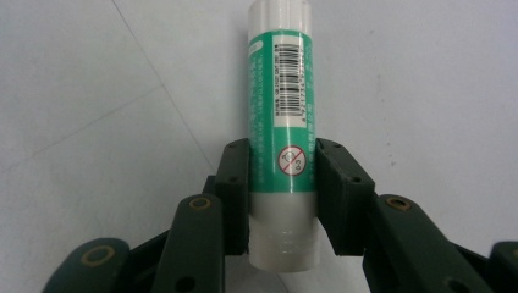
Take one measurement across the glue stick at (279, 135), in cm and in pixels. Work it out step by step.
Real size ≈ 2.0 cm
Endpoints: (250, 136), (315, 135)
Size in the image = sqrt((315 - 250)^2 + (136 - 135)^2) = 65 px
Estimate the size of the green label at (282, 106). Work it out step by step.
Real size ≈ 4.7 cm
Endpoints: (282, 31), (282, 192)
Size in the image = 192 - 31 = 161 px
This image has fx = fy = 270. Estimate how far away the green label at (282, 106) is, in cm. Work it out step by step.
Distance from the camera = focal length * real size / size in the image = 270 * 4.7 / 161 = 7.9 cm
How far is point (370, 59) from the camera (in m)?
0.12
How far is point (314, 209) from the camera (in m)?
0.08
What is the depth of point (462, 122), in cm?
12.7
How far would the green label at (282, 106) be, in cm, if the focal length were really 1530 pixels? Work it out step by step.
Distance from the camera = focal length * real size / size in the image = 1530 * 4.7 / 161 = 44.7 cm
